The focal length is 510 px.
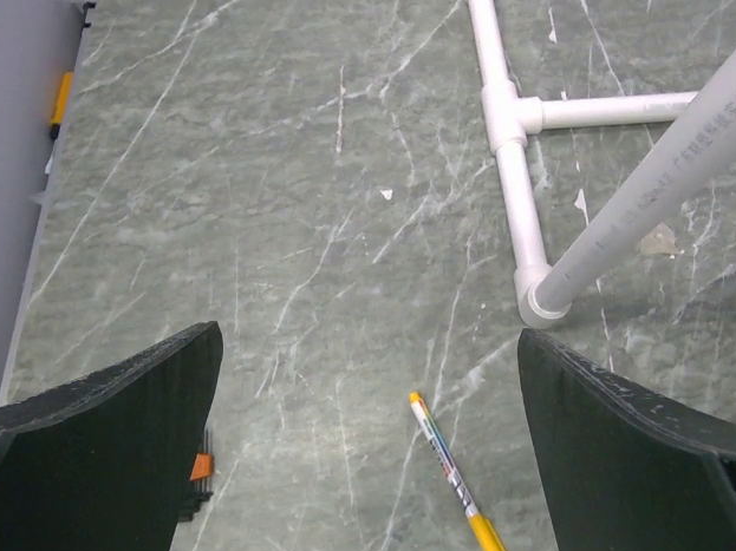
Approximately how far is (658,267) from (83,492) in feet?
1.51

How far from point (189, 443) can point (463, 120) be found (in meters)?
0.44

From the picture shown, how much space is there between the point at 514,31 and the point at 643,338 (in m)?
0.34

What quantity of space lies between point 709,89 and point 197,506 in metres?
0.41

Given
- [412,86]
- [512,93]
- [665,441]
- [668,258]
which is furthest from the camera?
[412,86]

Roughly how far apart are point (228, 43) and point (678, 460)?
1.939 ft

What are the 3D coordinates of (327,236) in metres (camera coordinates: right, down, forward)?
(-0.036, -0.035, 0.465)

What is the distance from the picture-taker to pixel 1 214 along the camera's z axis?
0.49 m

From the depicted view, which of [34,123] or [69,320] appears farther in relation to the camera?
[34,123]

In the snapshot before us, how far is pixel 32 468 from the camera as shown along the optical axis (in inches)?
2.90

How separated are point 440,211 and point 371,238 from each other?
0.07 m

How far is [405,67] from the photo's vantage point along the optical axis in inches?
20.61

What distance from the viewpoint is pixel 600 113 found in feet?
1.51

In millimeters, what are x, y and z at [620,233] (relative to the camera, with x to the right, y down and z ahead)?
(124, -21, 245)

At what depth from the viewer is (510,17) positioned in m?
0.54

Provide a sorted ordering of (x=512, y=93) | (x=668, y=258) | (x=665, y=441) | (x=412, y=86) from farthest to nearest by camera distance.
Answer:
(x=412, y=86) > (x=512, y=93) > (x=668, y=258) > (x=665, y=441)

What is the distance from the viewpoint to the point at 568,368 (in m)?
0.11

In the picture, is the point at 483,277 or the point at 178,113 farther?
the point at 178,113

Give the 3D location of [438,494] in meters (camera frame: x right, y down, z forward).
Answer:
(0.054, 0.167, 0.385)

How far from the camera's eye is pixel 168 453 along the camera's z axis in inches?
4.62

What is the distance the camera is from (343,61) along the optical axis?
1.747ft

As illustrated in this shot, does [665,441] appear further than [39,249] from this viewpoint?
No

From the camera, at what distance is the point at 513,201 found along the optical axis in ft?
1.43
